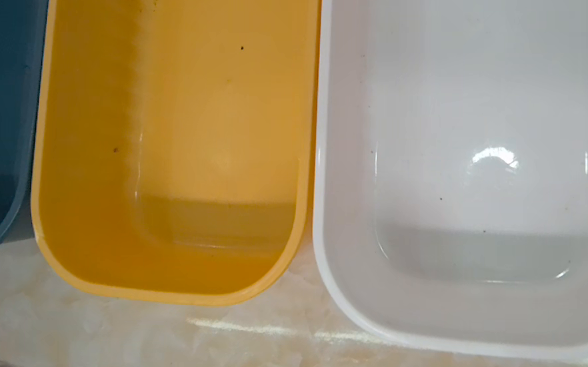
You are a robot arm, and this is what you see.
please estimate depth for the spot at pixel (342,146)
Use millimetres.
About 246 millimetres
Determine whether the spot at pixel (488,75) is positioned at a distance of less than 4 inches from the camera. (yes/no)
No
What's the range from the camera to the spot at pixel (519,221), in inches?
About 9.6 inches
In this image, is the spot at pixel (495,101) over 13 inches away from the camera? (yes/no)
No
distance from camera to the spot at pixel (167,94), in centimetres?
About 33.2 centimetres
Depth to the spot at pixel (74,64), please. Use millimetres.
About 298 millimetres
